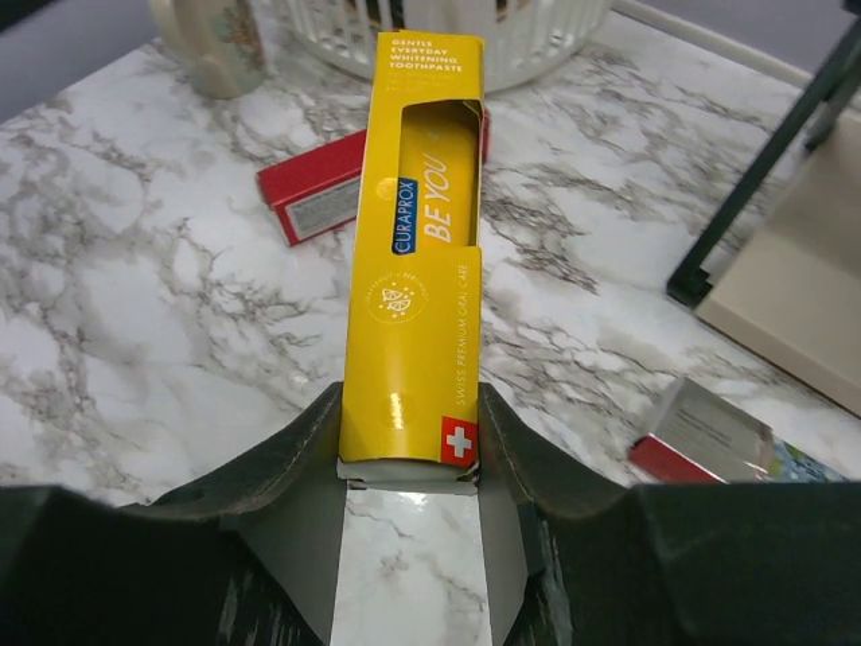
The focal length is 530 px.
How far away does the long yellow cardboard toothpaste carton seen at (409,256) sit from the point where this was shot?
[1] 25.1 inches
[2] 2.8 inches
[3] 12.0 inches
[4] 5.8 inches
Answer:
[4] 5.8 inches
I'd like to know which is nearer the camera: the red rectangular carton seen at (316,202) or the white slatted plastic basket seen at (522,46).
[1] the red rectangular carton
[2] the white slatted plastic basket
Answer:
[1] the red rectangular carton
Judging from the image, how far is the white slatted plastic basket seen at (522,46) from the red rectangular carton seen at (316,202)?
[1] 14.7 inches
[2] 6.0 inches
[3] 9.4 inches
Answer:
[3] 9.4 inches
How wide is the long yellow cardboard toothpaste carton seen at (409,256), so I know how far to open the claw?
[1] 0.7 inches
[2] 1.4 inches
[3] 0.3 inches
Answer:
[2] 1.4 inches
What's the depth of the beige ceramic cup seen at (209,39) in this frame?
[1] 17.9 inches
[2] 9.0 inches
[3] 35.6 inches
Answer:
[1] 17.9 inches
